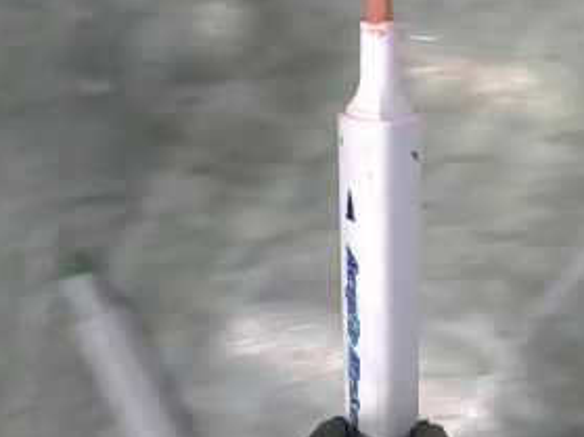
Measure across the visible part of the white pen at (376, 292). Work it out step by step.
Actual size ≈ 1.2 cm
Opposite edges: (342, 292), (417, 292)
Apparent size = 417 − 342 = 75 px
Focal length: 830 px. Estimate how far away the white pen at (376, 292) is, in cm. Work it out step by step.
Depth = focal length × actual size / apparent size = 830 × 1.2 / 75 = 13.3 cm
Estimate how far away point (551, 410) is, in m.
0.203
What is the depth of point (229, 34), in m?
0.217
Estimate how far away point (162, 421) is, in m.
0.235
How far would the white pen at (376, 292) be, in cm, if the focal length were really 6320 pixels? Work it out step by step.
Depth = focal length × actual size / apparent size = 6320 × 1.2 / 75 = 101.1 cm
